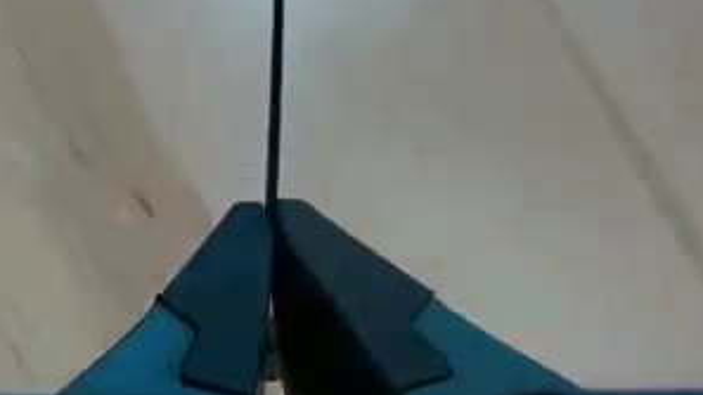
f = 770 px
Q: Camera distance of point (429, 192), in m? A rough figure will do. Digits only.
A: 0.18
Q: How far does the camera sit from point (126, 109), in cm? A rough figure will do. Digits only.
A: 19
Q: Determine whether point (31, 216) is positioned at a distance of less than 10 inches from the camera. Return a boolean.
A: True
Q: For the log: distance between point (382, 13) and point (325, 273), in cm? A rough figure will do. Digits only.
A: 10
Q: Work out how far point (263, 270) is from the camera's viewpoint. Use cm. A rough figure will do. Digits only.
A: 8
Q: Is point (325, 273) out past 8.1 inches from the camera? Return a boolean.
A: False
